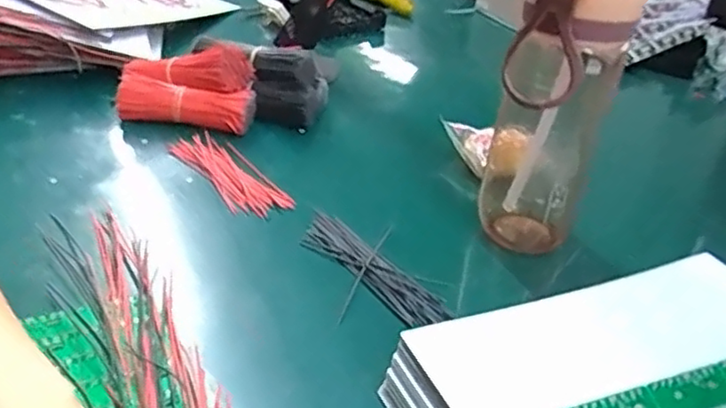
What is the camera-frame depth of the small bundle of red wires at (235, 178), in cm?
53.9
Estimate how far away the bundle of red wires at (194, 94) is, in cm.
61.3
